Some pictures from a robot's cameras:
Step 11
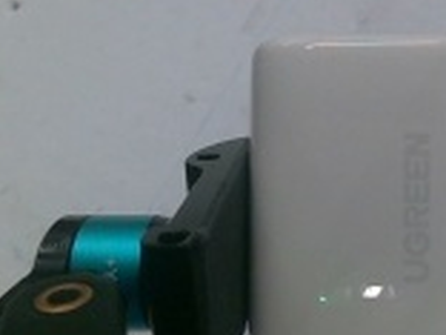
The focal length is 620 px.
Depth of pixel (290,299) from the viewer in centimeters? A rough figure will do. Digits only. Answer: 9
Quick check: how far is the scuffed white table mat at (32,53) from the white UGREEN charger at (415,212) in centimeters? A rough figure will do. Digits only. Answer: 25
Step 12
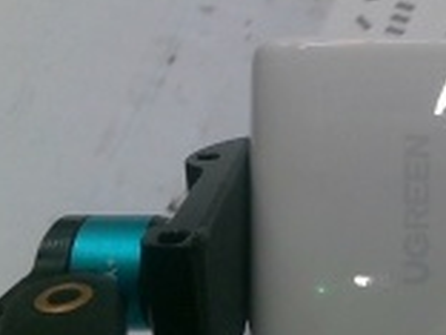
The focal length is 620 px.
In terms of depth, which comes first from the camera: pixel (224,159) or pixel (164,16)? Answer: pixel (224,159)
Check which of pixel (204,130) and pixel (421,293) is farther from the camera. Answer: pixel (204,130)
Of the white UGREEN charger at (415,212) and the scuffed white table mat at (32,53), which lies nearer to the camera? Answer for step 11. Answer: white UGREEN charger
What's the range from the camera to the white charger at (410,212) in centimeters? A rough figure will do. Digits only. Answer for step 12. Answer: 9
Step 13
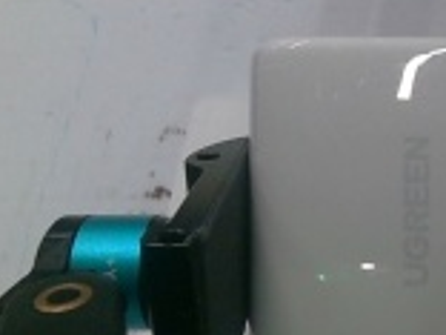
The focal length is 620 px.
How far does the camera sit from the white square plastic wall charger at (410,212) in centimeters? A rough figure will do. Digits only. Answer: 9
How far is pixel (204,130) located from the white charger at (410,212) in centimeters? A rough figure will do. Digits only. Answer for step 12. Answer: 22
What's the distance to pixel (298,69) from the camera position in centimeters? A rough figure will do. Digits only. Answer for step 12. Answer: 9
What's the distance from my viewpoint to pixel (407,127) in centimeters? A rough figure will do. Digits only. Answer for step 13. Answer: 9
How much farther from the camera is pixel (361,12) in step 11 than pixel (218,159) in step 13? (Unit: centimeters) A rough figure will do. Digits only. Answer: 16
